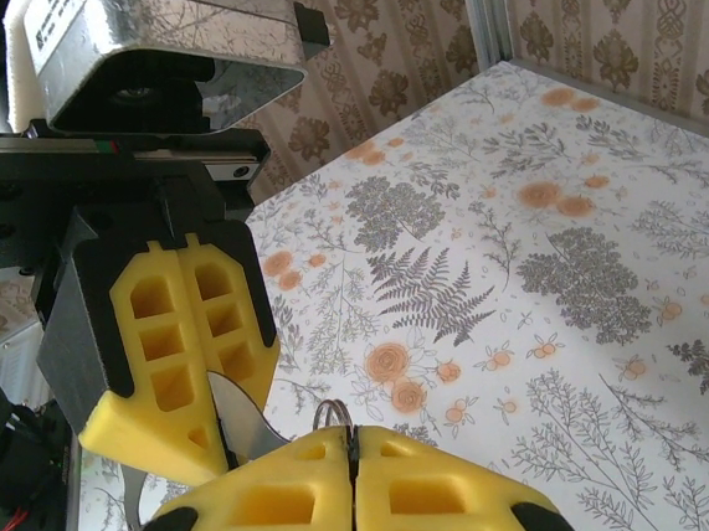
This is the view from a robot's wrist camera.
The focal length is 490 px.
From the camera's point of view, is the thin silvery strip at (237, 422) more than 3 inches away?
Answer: yes
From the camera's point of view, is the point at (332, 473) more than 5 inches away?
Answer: no
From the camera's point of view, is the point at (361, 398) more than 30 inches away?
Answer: no
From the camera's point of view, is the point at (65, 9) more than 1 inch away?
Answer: yes
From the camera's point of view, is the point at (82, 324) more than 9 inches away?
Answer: no
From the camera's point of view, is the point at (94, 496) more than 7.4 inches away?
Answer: yes
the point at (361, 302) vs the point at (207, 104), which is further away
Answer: the point at (361, 302)
